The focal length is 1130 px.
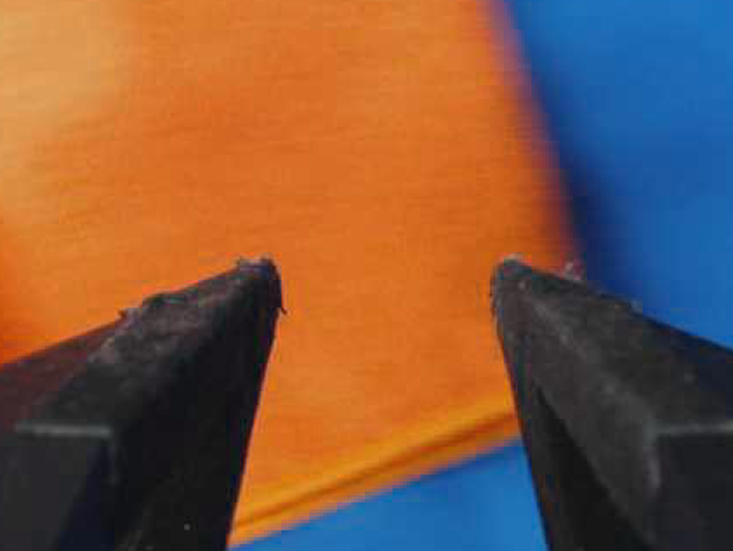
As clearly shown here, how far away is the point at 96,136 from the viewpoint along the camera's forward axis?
27.9 centimetres

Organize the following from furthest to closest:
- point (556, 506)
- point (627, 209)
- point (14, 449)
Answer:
point (627, 209), point (556, 506), point (14, 449)

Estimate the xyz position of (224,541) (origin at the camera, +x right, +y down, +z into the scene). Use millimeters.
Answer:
(-16, 30, 130)

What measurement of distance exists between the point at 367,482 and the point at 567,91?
0.333 feet

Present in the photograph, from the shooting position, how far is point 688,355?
10.5 cm

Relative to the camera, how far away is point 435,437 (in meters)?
0.234

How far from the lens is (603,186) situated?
10.13 inches

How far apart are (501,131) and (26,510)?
0.200 metres

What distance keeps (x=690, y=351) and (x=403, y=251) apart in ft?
0.514

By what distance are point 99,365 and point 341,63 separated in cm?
18.0

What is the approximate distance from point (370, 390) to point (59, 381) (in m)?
0.159

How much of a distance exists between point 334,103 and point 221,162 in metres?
0.031

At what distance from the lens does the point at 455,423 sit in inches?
9.25

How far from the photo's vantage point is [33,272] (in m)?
0.273

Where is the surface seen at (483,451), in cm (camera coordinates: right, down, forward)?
(2.6, 3.8, 24.8)

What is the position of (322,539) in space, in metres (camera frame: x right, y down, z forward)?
(-0.010, 0.058, 0.251)

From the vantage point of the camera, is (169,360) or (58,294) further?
(58,294)

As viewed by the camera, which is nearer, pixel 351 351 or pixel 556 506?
pixel 556 506

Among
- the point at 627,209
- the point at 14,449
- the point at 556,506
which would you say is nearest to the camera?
the point at 14,449

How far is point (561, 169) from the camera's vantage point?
26.0 cm

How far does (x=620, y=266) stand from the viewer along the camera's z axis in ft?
0.829

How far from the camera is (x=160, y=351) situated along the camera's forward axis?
110 mm

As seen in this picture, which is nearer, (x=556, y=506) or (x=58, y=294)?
(x=556, y=506)
